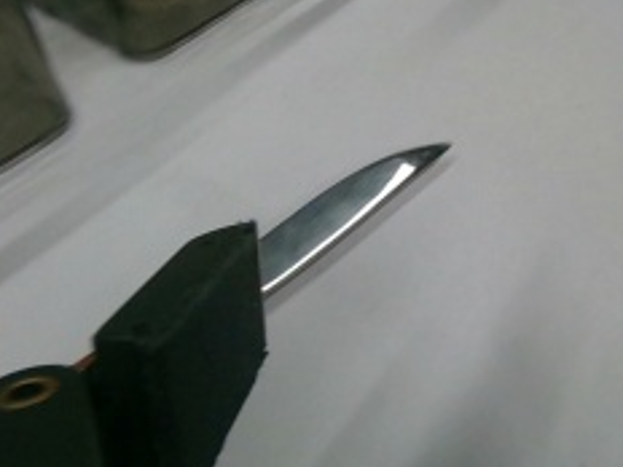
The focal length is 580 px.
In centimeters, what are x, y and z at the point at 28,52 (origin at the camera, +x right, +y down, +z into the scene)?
(-7.4, -4.8, 16.9)

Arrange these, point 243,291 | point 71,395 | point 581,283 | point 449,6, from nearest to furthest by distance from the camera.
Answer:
point 71,395, point 243,291, point 581,283, point 449,6

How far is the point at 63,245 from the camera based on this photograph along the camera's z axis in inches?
6.62

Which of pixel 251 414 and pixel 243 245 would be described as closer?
pixel 243 245

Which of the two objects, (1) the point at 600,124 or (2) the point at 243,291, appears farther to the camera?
(1) the point at 600,124

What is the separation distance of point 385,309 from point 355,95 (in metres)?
0.085

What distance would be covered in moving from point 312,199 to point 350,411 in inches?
2.56

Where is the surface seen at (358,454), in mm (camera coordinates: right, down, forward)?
(11, 50, 132)

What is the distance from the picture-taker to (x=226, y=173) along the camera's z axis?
183 mm

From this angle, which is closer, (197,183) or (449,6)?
(197,183)

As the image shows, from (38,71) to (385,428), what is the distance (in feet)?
0.442

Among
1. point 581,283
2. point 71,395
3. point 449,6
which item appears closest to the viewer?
point 71,395

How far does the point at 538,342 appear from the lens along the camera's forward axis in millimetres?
146

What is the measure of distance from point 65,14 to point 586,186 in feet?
0.624

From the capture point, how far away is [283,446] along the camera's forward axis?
0.439 feet

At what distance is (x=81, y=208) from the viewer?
0.577 feet

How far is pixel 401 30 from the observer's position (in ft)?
0.742

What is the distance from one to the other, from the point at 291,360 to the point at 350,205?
5.1cm

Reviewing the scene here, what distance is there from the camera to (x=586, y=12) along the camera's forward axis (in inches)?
9.32

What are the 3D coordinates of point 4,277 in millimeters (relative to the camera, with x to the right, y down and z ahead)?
(-76, 11, 163)

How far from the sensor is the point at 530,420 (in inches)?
5.28

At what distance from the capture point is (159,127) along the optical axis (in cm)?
19.5

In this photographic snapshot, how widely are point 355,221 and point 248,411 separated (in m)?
0.061
